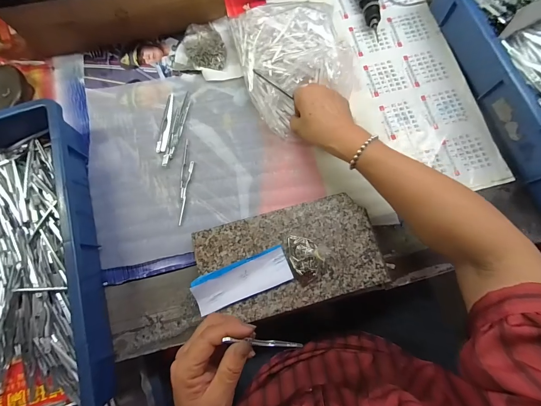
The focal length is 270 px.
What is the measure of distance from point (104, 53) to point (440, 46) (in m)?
0.599

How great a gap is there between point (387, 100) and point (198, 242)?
14.97 inches

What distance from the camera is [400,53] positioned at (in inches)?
18.70

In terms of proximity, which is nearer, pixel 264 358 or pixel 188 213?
pixel 188 213

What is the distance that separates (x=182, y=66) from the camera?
0.468 metres

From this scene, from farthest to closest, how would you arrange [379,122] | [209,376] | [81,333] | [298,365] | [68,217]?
[379,122] > [298,365] > [68,217] > [81,333] > [209,376]

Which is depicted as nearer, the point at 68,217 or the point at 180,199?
the point at 68,217

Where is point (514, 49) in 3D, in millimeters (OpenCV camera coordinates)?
(354, -223, 394)

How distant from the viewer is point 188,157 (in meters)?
0.438

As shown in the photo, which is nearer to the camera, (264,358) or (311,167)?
(311,167)

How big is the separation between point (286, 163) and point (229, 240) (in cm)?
14.8

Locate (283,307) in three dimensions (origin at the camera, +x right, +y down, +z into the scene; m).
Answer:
(0.017, 0.136, 0.353)

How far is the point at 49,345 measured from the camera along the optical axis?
0.363 m

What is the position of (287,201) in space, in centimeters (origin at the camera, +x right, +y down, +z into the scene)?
(2.6, -0.3, 41.9)

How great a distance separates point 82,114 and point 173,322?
0.381 m

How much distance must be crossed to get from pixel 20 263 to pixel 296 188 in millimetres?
411

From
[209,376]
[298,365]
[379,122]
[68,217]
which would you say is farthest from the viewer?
[379,122]

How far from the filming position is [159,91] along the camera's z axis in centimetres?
46.7

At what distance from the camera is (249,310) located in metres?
0.353

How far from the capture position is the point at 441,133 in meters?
0.439

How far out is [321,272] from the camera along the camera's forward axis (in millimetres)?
360

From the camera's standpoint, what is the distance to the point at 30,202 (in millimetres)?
403

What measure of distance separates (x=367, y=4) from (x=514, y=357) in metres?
0.532
